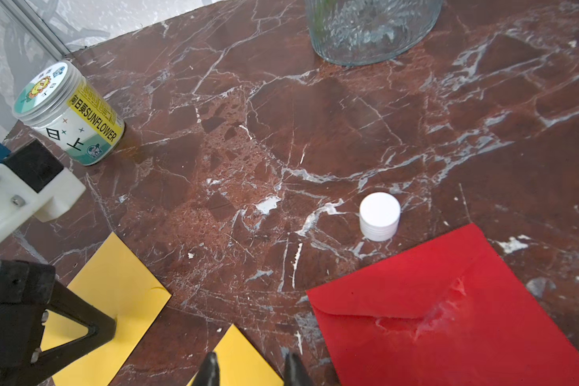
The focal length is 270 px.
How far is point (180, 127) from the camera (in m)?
0.321
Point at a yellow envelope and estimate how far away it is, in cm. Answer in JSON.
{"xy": [114, 282], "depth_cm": 24.5}
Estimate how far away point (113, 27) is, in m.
0.561
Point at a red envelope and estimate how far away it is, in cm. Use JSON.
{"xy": [460, 368], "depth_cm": 13.6}
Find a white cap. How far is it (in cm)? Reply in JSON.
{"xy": [378, 208], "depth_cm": 17.1}
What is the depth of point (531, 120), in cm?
18.4
